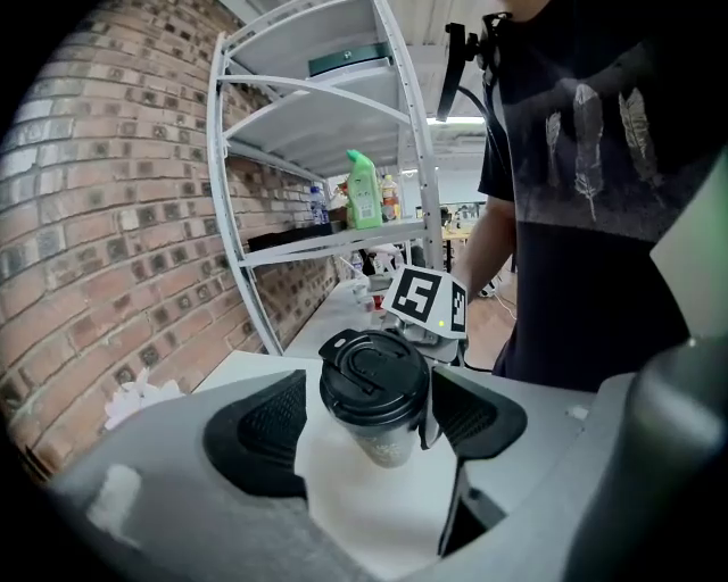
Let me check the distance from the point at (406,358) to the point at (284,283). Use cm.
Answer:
about 76.5 centimeters
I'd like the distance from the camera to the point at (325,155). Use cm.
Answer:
about 73.2 centimeters
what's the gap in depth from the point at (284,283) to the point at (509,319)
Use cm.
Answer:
about 63.1 centimeters
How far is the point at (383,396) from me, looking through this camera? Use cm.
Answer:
about 9.9 centimeters
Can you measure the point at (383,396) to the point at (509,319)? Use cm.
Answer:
about 193.1 centimeters
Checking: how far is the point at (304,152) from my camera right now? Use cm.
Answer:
about 65.2 centimeters
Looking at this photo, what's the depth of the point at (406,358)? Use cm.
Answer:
about 12.0 centimeters
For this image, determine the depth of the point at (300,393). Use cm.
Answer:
about 7.5 centimeters
